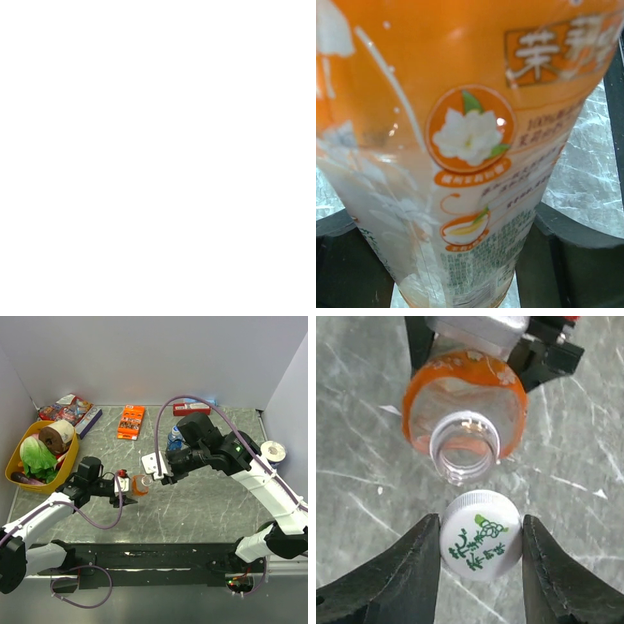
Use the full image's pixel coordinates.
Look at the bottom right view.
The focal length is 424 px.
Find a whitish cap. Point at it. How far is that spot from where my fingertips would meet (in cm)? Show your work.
Where the fingertips would meet: pixel (480, 525), depth ≈ 14.9 cm
Whitish cap: pixel (480, 533), depth ≈ 14.2 cm
Ahead = object depth - fingertip depth = 14.2 - 14.9 = -0.7 cm
Right of the fingertips ≈ 0.0 cm
Down from the fingertips ≈ 0.2 cm
Straight-line distance = √(ahead² + right² + down²) = √((-0.7)² + 0.0² + 0.2²) = 0.7 cm
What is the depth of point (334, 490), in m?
0.437
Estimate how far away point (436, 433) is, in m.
0.175
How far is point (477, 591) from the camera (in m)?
0.515
